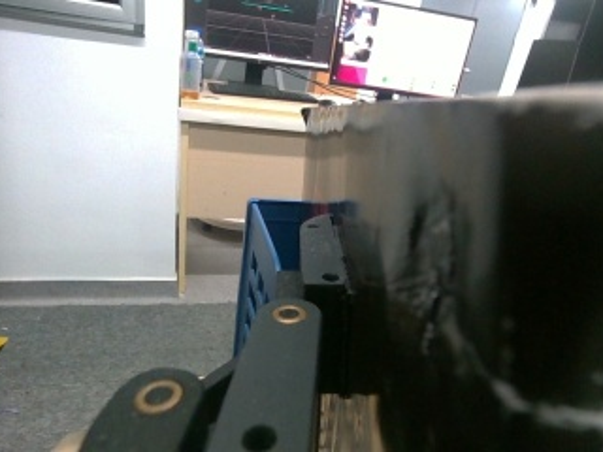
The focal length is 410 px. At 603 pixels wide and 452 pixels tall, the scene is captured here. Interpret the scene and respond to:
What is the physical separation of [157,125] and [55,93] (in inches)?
11.47

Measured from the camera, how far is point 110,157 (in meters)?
1.290

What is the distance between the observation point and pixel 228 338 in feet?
4.618

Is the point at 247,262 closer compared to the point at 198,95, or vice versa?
the point at 247,262

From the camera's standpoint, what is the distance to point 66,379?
1138mm

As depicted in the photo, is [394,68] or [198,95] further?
[394,68]

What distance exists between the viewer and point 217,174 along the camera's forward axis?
1.420m

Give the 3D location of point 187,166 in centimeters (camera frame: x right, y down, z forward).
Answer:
(-38.8, -20.2, 138.4)

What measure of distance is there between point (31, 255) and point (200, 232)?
0.795 meters

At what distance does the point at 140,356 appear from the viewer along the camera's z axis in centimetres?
125.1

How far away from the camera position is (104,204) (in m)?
1.353

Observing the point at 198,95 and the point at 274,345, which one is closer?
the point at 274,345

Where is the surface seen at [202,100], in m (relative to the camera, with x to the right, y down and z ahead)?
(-0.333, -0.422, 1.367)

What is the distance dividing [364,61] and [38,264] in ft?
4.883

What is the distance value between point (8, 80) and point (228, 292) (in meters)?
1.005

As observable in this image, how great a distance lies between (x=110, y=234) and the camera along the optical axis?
1.405 metres

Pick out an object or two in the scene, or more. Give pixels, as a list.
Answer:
- magazine [513, 274]

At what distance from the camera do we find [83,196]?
132.6 centimetres
